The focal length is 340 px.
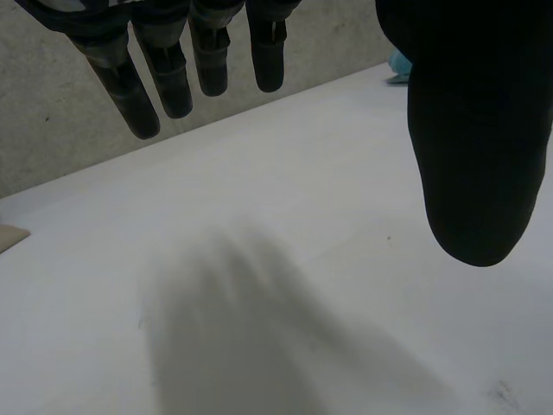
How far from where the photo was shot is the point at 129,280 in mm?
254

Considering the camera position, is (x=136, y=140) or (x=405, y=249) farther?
(x=136, y=140)

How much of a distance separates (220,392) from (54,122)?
61.1 centimetres

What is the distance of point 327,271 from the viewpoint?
211 mm

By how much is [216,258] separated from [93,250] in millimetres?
136

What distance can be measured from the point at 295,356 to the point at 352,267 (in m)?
0.069

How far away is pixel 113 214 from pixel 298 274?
25.6 centimetres

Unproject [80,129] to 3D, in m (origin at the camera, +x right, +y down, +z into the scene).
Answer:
(-0.355, -0.147, 0.608)

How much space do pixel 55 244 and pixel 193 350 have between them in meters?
0.244

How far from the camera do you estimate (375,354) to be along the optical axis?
0.155 metres

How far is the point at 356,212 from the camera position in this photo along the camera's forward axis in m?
0.262

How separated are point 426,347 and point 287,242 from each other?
0.394 ft

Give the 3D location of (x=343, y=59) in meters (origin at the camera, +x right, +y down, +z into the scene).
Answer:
(0.157, -0.360, 0.805)

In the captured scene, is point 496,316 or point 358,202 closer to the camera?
point 496,316

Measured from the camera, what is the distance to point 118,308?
227mm

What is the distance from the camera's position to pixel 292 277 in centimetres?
21.4

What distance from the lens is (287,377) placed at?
155 millimetres

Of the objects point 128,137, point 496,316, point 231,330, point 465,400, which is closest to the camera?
point 465,400

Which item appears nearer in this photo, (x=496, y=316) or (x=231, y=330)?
(x=496, y=316)

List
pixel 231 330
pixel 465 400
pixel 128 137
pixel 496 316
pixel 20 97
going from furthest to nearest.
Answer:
pixel 128 137 > pixel 20 97 > pixel 231 330 > pixel 496 316 > pixel 465 400

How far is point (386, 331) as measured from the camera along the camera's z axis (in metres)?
0.163

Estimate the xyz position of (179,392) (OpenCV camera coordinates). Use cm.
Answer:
(-4.7, 8.7, 16.0)

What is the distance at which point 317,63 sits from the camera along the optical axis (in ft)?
2.554
